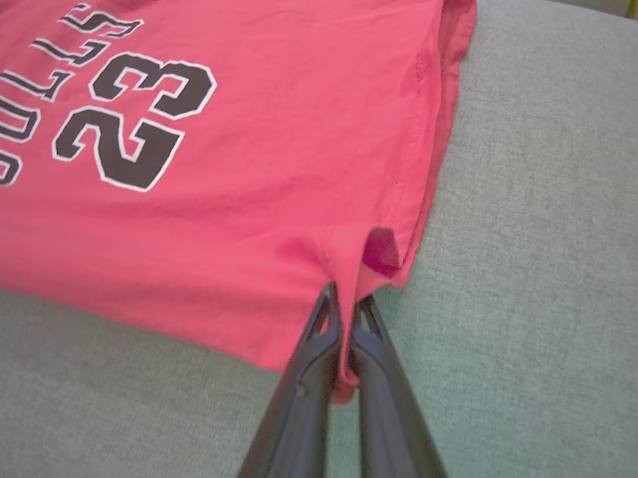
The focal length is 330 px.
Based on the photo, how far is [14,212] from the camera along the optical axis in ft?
0.609

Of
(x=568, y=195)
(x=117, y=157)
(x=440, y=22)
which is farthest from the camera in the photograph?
(x=440, y=22)

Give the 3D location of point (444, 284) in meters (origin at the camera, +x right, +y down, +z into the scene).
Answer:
(0.063, 0.023, 0.158)

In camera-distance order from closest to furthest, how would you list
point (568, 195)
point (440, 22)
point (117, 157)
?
1. point (568, 195)
2. point (117, 157)
3. point (440, 22)

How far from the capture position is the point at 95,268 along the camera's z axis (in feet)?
0.501

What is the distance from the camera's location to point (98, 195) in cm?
18.6

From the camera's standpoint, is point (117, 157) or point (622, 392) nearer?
point (622, 392)

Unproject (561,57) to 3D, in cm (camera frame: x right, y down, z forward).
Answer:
(16.5, -12.5, 21.8)

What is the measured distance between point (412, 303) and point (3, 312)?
0.697ft

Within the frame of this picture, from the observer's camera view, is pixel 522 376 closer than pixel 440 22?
Yes

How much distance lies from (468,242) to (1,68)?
0.324m

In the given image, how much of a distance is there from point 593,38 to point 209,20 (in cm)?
27.6

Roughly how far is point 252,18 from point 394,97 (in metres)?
0.122

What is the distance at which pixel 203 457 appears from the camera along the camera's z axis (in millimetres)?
141

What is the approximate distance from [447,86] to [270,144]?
0.113 metres

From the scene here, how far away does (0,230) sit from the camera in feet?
0.577

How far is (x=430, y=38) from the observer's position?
0.208m

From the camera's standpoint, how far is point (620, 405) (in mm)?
131

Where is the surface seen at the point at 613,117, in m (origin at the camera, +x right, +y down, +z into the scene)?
(0.183, -0.076, 0.193)

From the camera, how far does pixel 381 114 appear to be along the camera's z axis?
197 millimetres

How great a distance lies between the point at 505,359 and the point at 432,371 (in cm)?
3.5

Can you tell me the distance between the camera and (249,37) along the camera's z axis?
0.233 m

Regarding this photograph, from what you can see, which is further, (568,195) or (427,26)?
(427,26)
